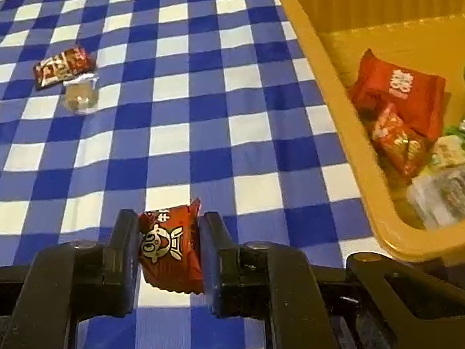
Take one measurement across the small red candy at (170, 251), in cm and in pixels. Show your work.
Real span ≈ 2.4 cm
Edge pixels: (168, 208), (172, 292)
Span in pixels = √((172 − 168)² + (292 − 208)²) = 84 px
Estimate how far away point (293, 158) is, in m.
0.306
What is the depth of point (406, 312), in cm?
6.6
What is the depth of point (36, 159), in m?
0.352
